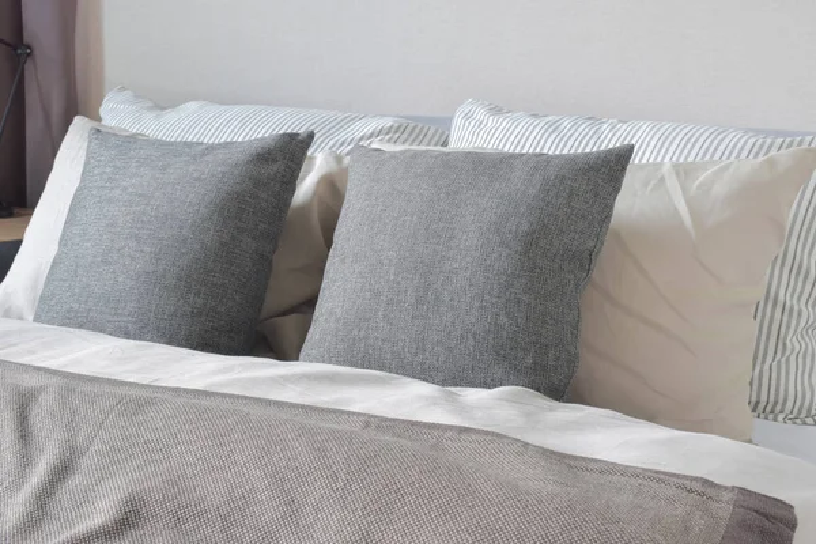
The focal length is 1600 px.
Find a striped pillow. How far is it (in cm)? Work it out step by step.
Location: (260, 123)
Edge pixels: (99, 112), (445, 136)
Size in the image = √((445 − 99)² + (136 − 112)²) = 347 px
Physical size ≈ 67.1 cm
Depth = focal length × physical size ÷ size in the image = 1600 × 67.1 ÷ 347 = 309.4 cm
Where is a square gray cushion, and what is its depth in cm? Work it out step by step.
Location: (464, 265)
Edge pixels: (312, 325), (611, 211)
Size in the image = √((611 − 312)² + (325 − 211)²) = 320 px
Physical size ≈ 47.8 cm
Depth = focal length × physical size ÷ size in the image = 1600 × 47.8 ÷ 320 = 239.0 cm
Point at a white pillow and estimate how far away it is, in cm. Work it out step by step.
Location: (683, 287)
Edge pixels: (642, 418), (732, 161)
Size in the image = √((732 − 642)² + (418 − 161)²) = 272 px
Physical size ≈ 41.4 cm
Depth = focal length × physical size ÷ size in the image = 1600 × 41.4 ÷ 272 = 243.5 cm
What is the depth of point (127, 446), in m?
1.956
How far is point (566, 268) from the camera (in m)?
2.379
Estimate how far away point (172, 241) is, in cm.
259.1
